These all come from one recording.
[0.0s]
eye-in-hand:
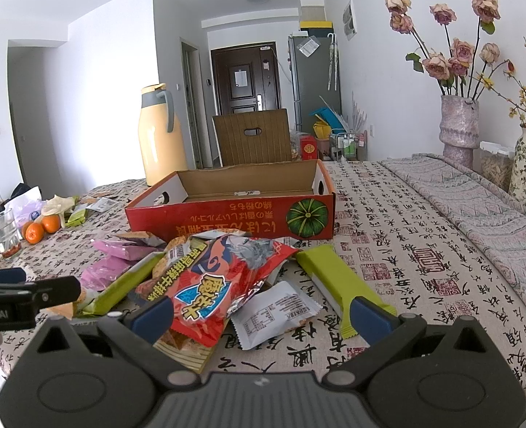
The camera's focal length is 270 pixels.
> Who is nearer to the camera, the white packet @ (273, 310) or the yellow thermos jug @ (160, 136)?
white packet
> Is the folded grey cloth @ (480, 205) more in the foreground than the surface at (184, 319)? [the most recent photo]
Nope.
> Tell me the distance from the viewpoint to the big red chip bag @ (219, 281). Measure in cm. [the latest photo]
24.5
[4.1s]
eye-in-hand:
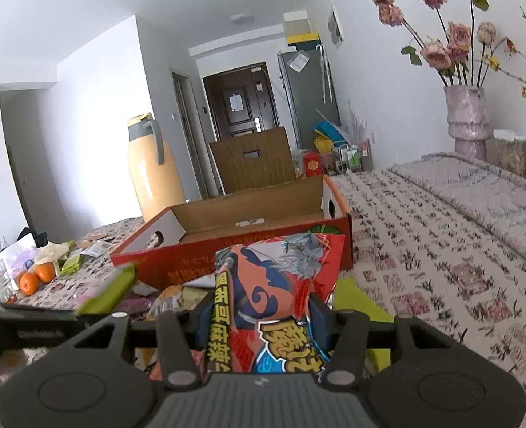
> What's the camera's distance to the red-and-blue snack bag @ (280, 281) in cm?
13.1
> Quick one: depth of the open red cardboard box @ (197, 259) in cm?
32.3
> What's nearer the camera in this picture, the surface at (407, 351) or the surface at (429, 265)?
surface at (407, 351)
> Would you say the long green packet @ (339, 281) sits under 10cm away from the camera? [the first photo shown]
Nope.
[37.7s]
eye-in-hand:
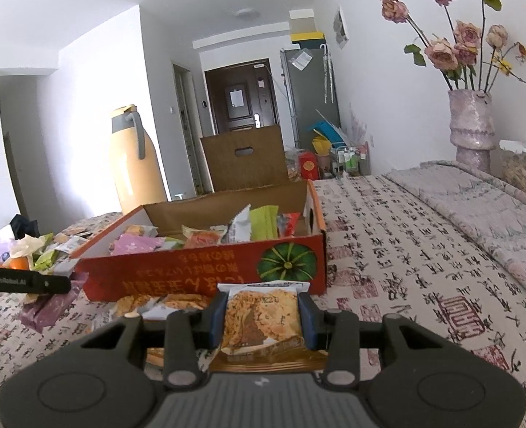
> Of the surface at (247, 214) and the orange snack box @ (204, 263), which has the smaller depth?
orange snack box @ (204, 263)
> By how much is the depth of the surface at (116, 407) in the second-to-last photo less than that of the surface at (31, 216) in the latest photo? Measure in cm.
313.5
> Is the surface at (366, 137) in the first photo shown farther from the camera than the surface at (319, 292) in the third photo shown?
Yep.
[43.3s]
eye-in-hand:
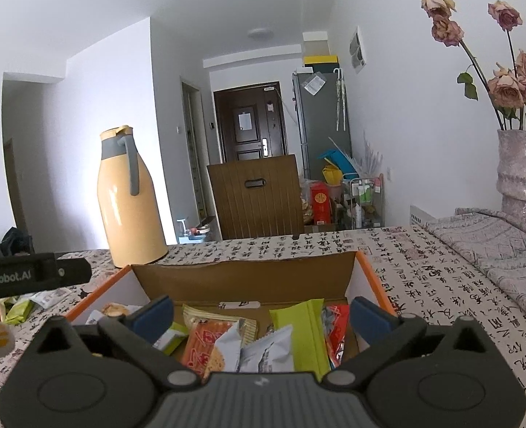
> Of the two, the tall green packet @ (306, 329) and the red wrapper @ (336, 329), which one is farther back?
red wrapper
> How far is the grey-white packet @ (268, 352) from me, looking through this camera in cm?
16.6
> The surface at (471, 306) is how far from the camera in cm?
25.8
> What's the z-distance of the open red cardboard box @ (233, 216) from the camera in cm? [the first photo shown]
38.4
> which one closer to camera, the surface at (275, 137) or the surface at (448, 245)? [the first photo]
surface at (448, 245)
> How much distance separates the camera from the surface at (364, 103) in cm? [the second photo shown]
192.1
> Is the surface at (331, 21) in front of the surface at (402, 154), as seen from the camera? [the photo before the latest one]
Nope.
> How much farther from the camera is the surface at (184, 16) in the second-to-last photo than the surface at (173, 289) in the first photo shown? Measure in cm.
266.9
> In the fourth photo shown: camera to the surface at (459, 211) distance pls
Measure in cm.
61.0
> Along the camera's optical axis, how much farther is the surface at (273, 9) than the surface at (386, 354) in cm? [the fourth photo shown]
254.1
